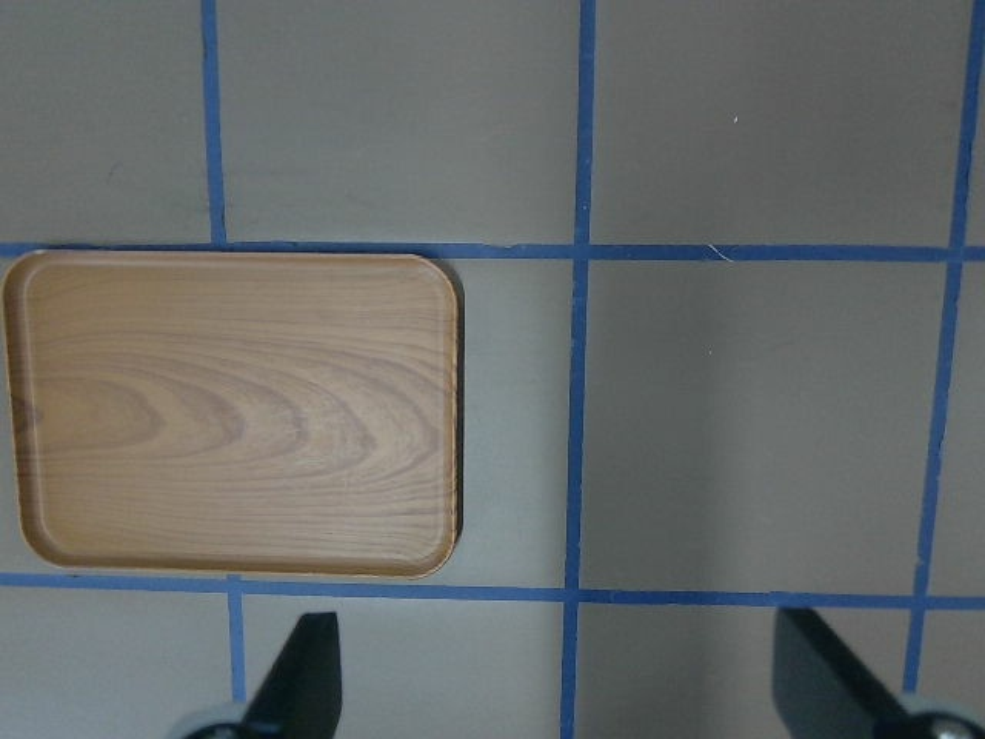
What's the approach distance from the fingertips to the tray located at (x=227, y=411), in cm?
Approx. 33.4 cm.

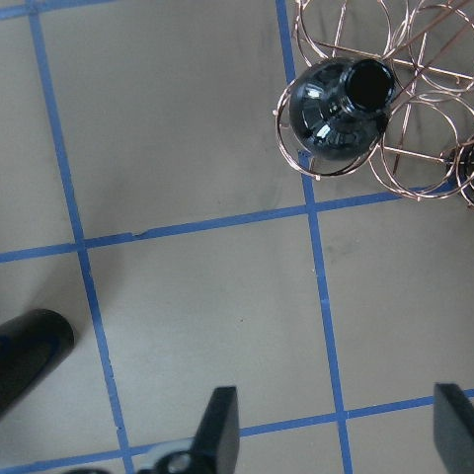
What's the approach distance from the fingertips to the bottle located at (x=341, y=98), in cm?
Approx. 8.8 cm.

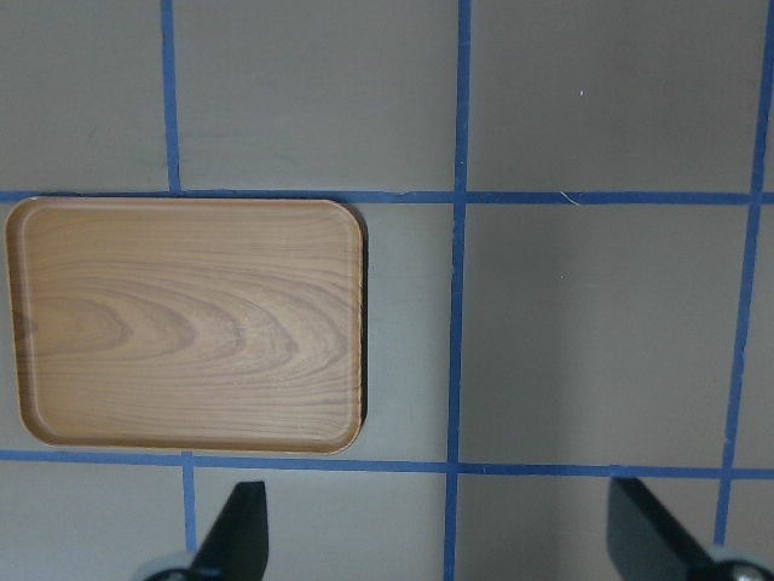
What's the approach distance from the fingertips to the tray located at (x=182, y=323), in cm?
Approx. 33.4 cm.

